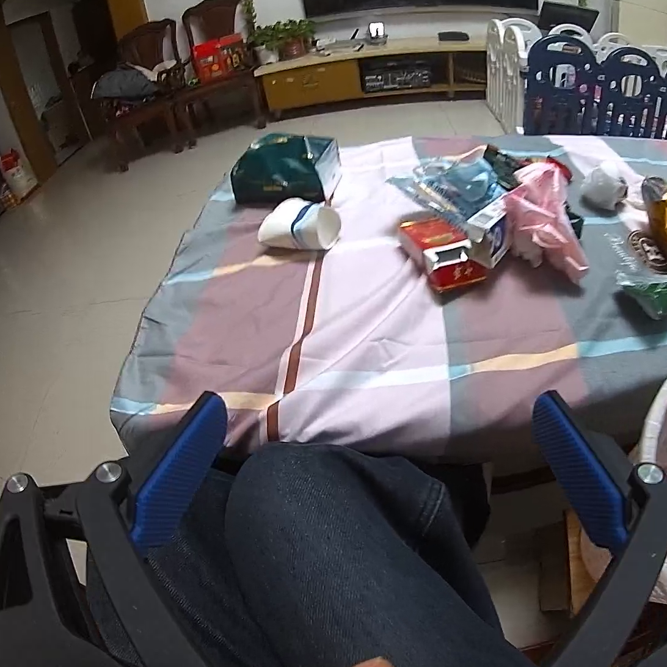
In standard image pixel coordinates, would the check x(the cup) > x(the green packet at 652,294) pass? no
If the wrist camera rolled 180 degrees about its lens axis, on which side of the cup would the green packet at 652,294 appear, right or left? left
